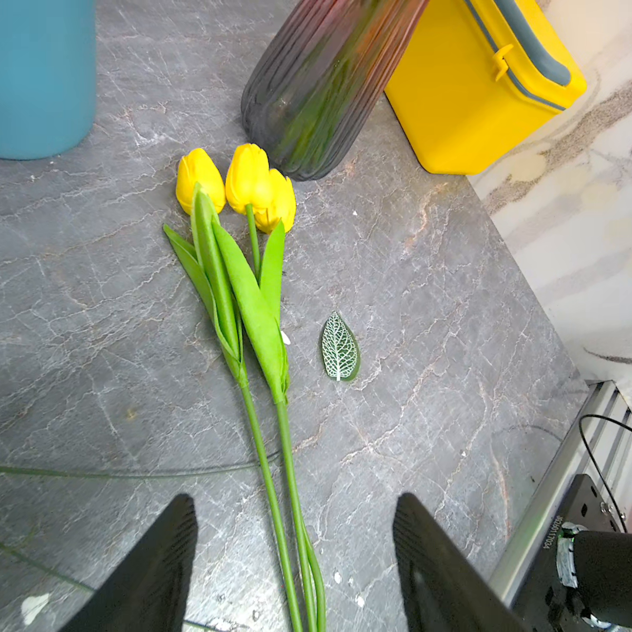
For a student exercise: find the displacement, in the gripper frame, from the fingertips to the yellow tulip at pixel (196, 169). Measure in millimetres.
Left: 62 mm; up: 61 mm; forward: 187 mm
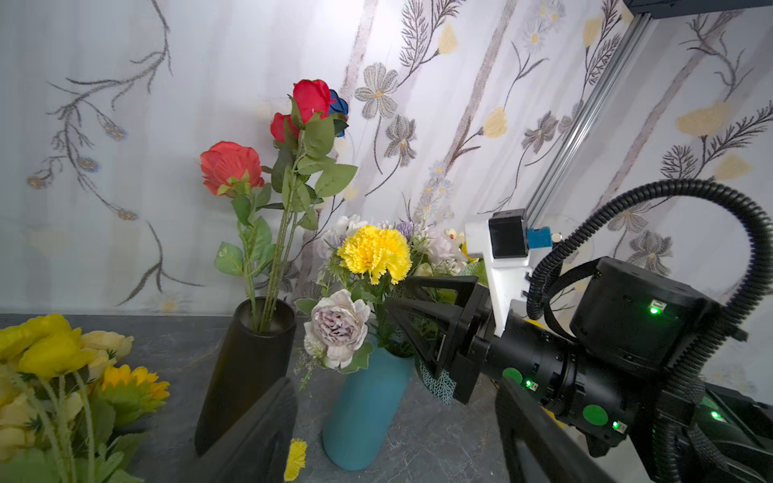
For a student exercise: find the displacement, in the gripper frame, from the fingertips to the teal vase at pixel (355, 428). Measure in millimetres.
Left: 52 mm; down: 308 mm; forward: 165 mm
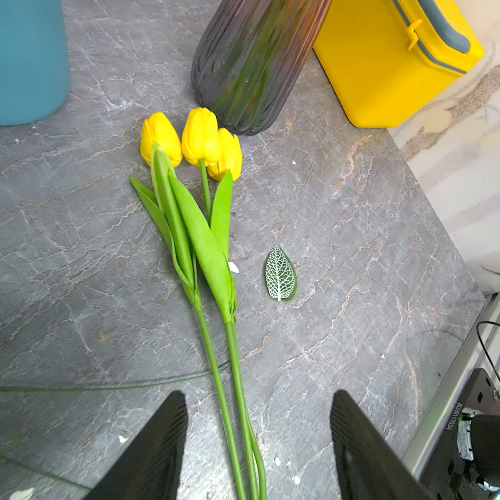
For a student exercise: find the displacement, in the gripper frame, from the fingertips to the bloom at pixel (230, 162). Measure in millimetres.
Left: 22 mm; up: 39 mm; forward: 193 mm
